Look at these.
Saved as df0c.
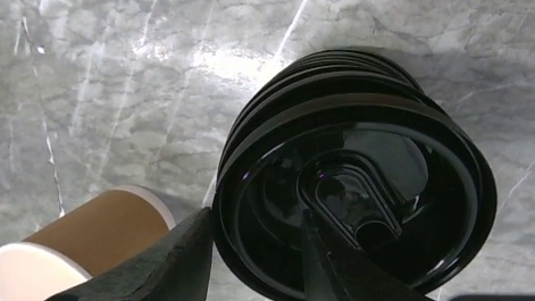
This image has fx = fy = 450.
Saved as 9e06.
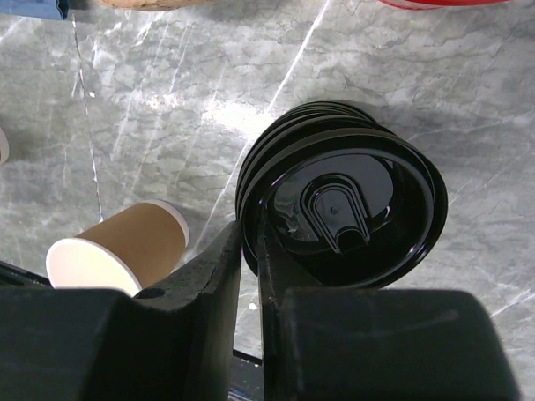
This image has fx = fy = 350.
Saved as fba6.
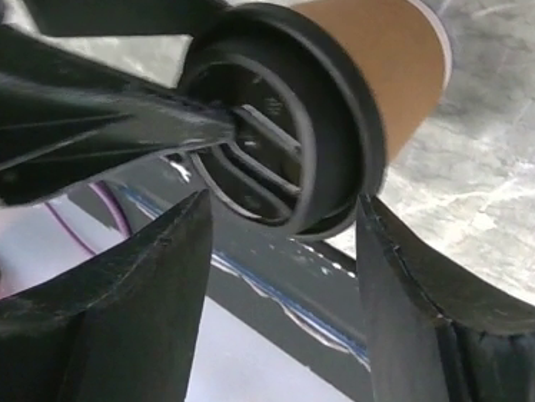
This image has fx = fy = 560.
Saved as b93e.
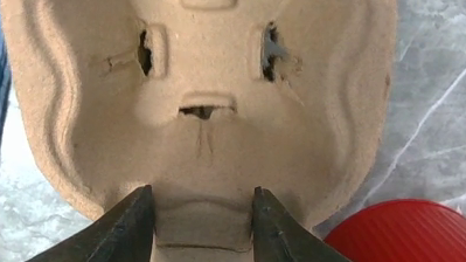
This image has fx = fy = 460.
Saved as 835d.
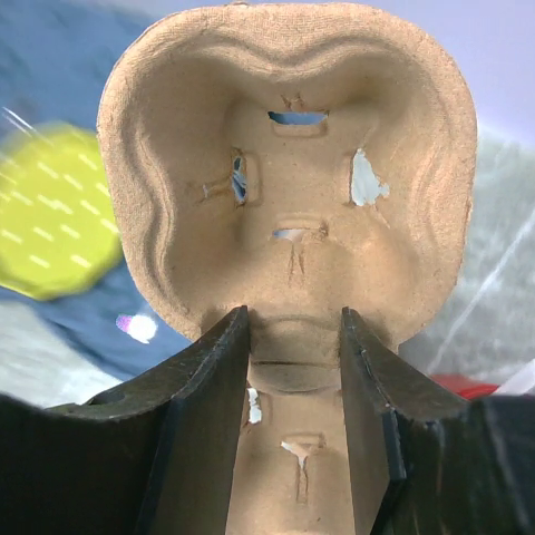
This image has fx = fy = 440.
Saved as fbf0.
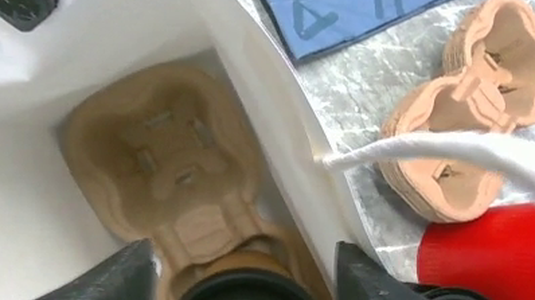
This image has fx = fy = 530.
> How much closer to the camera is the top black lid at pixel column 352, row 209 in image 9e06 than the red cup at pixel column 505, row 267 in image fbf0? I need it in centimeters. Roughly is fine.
22
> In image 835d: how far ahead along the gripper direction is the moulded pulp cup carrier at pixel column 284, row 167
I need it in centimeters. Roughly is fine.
5
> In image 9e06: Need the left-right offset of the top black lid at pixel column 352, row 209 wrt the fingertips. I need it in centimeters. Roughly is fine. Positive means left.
-5
